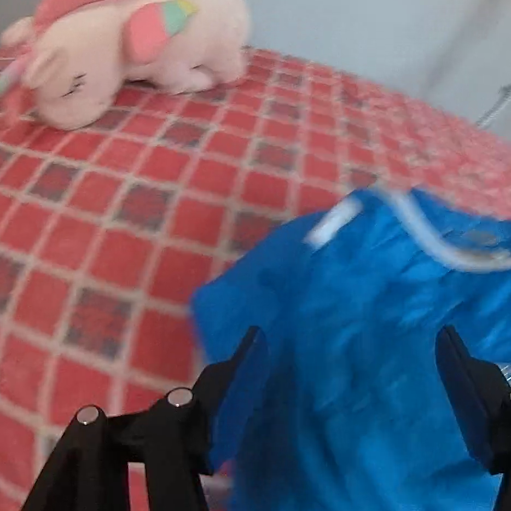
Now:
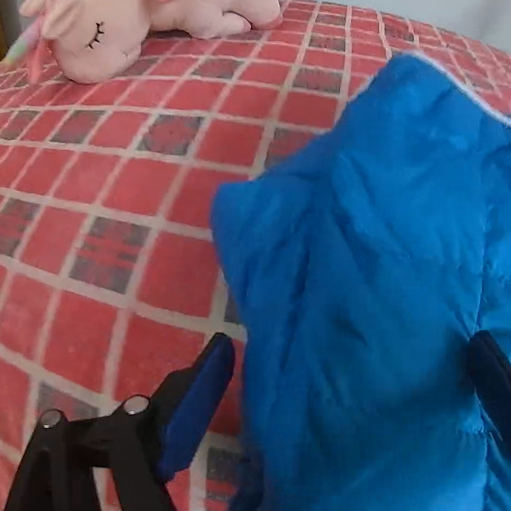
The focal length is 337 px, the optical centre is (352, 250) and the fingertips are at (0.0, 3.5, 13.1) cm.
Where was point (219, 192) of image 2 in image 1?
[200, 289]
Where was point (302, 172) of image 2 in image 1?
[270, 272]
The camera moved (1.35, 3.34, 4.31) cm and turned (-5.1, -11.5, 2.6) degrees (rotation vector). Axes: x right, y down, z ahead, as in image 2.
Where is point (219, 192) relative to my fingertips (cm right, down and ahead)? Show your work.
In image 1: (200, 289)
Lens distortion: too large to triangulate
Depth by eye ≈ 13.9 cm
Right of the camera ≈ -5.9 cm
Down from the camera ≈ -2.6 cm
Offset = (right, down, depth) - fingertips = (-5.9, -2.6, 13.9) - (0.0, 3.5, 13.1) = (-5.9, -6.1, 0.8) cm
Is that point where the fingertips would close? no
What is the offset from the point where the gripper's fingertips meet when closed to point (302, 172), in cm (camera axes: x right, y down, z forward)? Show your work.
In image 1: (270, 272)
Lens distortion: small
Without the rotation = (270, 272) rotated by (5.1, 11.5, -2.6) degrees = (340, 244)
Shift in y = 244 - 172 = 72 px
Pixels from centre = 244 - 250 = -6 px
Depth = (focal length * move down - pixels from centre * move ahead) / shift = (337 * 3.34 - (-6) * 4.31) / 72 = (1125.58 - (-25.86)) / 72 = 1151.44 / 72 = 16.0 cm
Right of the camera ≈ -2.4 cm
Down from the camera ≈ -3.9 cm
Offset = (right, down, depth) - fingertips = (-2.4, -3.9, 16.0) - (0.0, 3.5, 13.1) = (-2.4, -7.4, 2.9) cm
Is that point where the fingertips would close? no
